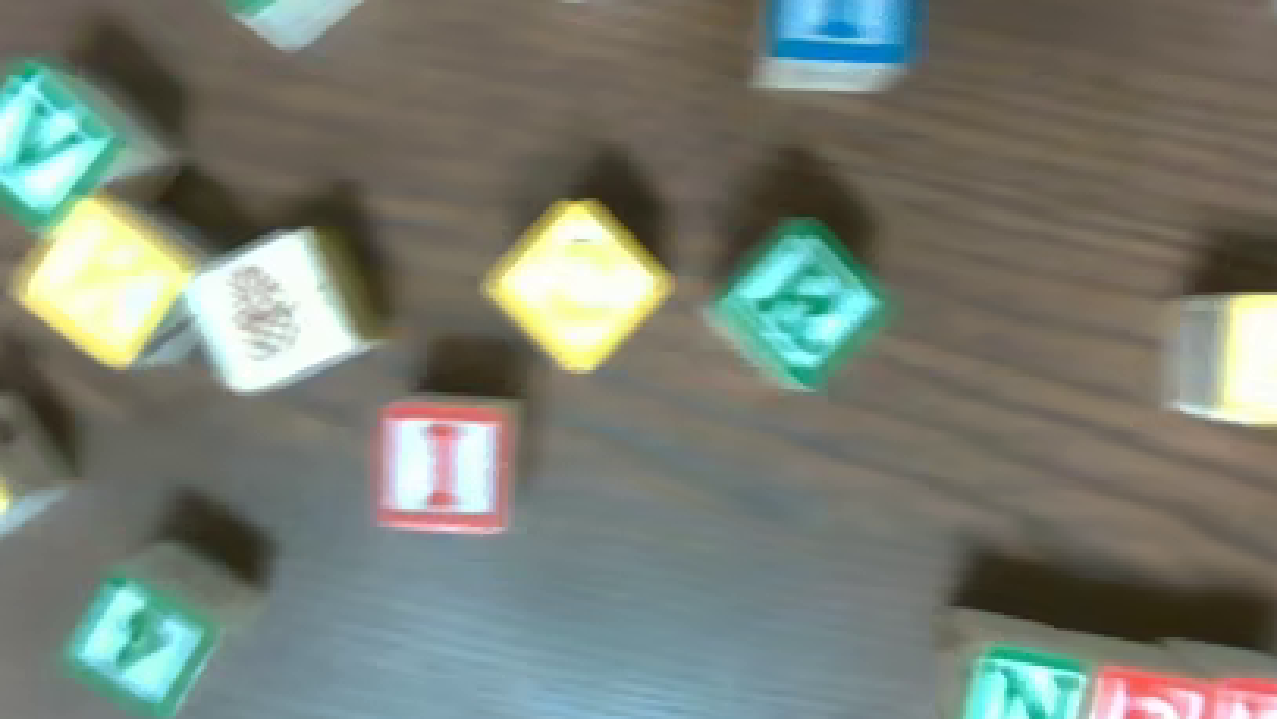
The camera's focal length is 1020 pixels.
- grip width for the yellow-faced cube near (582, 284): 3.3 cm
